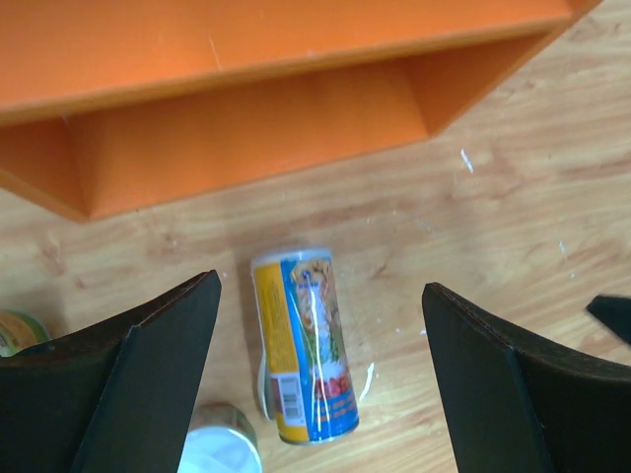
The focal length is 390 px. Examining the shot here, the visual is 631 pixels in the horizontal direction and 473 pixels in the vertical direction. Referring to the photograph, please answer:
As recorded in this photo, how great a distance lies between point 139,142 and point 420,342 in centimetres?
31.3

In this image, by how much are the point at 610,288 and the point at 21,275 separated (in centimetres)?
57.9

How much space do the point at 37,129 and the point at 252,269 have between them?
0.576 feet

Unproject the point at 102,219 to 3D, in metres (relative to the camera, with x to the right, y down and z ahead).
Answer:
(-0.185, -0.018, 0.322)

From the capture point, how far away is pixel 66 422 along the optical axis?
6.4 centimetres

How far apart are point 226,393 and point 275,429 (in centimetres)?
5.2

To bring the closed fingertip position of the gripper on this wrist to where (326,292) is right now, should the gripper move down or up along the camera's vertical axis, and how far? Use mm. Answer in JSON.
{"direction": "down", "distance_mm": 21}

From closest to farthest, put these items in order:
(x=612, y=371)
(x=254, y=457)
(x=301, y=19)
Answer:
(x=612, y=371) < (x=301, y=19) < (x=254, y=457)

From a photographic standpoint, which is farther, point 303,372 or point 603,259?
point 603,259

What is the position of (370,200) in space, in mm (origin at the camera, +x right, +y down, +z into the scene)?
(48, -39, 380)

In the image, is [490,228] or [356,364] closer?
[356,364]

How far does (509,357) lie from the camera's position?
0.261 ft

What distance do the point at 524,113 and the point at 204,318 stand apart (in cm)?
44.2

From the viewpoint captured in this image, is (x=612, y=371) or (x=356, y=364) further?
(x=356, y=364)

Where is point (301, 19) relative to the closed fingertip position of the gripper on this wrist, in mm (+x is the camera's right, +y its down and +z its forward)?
(-9, -124, 33)

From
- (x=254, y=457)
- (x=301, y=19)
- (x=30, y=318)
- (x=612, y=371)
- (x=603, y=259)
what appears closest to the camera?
(x=612, y=371)

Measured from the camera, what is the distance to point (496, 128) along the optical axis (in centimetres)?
42.5

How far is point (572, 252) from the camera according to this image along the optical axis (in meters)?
0.422

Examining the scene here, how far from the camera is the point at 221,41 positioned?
172 millimetres

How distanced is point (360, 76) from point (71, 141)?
269 mm

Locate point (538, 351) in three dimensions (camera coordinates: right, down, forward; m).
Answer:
(0.047, 0.024, 0.082)

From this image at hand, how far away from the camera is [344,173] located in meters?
0.378

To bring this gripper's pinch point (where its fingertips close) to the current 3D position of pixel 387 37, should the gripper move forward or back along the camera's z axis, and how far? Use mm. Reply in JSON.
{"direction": "forward", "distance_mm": 42}

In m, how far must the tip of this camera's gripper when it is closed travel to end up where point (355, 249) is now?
0.222

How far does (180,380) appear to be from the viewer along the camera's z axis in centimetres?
11.3

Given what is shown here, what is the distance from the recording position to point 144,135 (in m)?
0.331

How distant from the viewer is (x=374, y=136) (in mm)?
379
